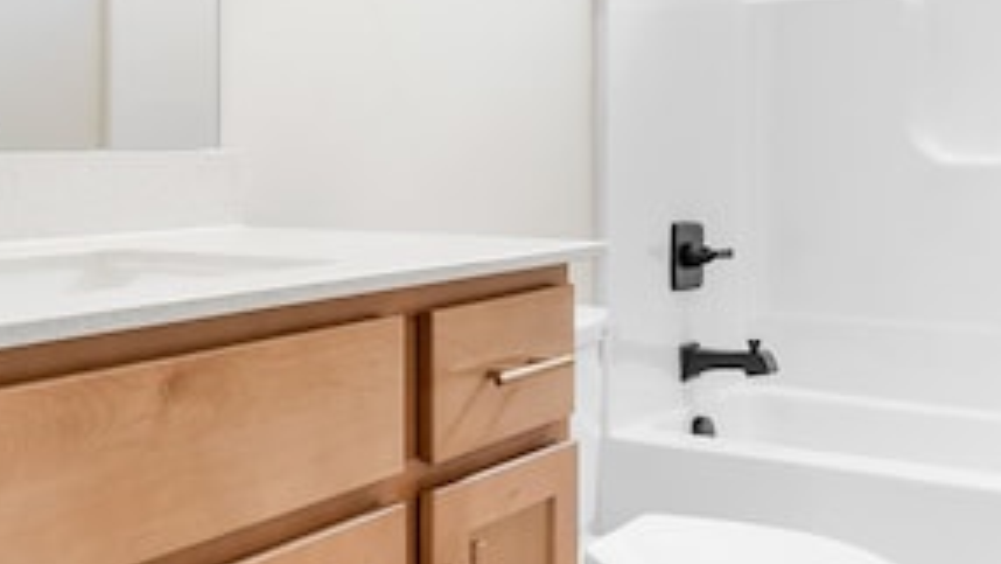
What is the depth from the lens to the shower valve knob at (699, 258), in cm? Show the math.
Edges: (691, 219), (691, 292)
Real size across the view ≈ 16.0 cm
Size in pixels = 292 - 219 = 73 px
Focal length ≈ 1270 px
Depth = focal length · real size / size in pixels = 1270 · 16.0 / 73 = 278.4 cm
